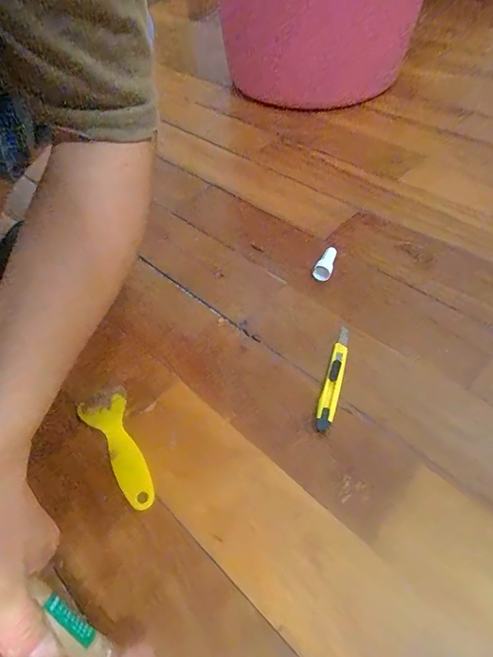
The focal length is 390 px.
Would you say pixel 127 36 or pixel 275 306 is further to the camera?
pixel 275 306

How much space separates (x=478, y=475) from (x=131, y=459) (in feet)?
1.001

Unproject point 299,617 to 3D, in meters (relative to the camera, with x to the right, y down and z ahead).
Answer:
(0.038, 0.209, 0.284)

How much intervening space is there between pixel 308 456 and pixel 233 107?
0.686m

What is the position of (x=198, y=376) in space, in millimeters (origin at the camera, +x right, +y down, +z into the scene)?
(-50, 50, 411)

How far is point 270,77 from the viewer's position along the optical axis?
714mm

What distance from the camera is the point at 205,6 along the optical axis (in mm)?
737

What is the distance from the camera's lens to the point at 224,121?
2.565 feet

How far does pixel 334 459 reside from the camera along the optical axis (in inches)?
13.86

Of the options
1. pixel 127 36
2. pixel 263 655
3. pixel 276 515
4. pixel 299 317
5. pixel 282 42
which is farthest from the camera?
pixel 282 42

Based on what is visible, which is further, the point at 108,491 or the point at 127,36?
the point at 108,491

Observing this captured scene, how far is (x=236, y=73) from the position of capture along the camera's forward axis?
75.9cm

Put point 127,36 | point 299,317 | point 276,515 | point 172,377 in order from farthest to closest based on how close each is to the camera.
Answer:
point 299,317
point 172,377
point 276,515
point 127,36

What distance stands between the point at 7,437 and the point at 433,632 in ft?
1.020

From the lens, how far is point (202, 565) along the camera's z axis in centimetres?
30.9

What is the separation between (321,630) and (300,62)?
75.8cm

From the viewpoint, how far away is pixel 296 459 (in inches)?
13.88

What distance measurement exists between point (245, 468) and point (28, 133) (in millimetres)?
313

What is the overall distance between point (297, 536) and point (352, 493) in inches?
2.34

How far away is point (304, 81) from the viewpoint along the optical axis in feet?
2.177

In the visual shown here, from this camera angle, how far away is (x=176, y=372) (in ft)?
1.364

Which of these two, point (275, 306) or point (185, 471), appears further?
point (275, 306)

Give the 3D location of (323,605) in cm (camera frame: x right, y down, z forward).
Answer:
(5.7, 20.3, 28.8)
